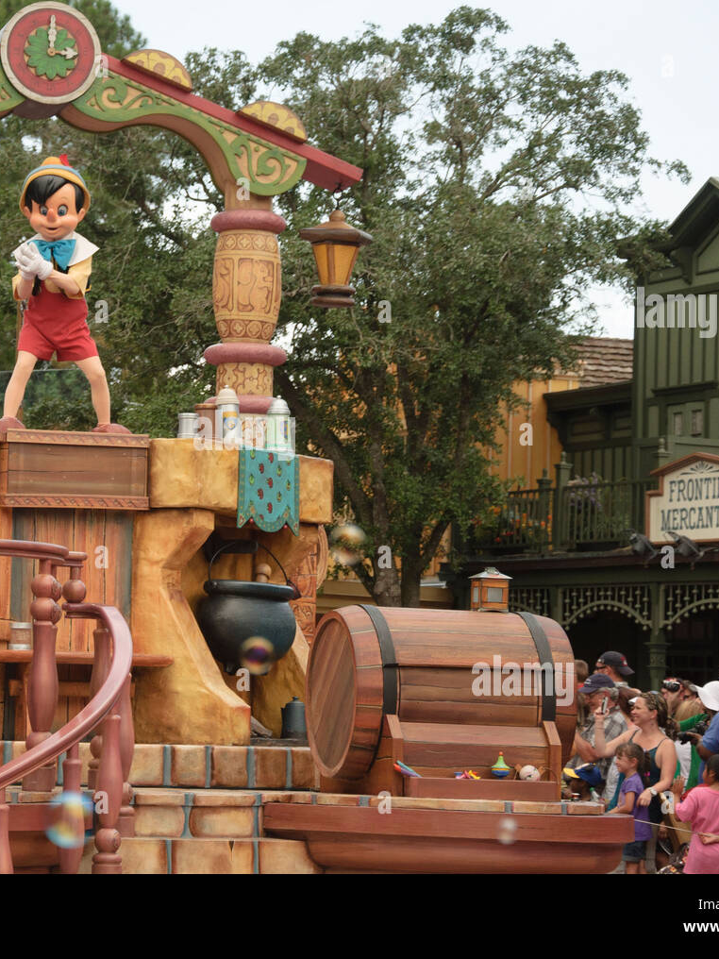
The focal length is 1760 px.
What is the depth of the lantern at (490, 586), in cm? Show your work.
Opposite edges: (490, 567), (490, 611)
Real size ≈ 28.4 cm
Size in pixels = 611 - 567 = 44 px
Distance = focal length × real size / size in pixels = 1760 × 28.4 / 44 = 1136.0 cm
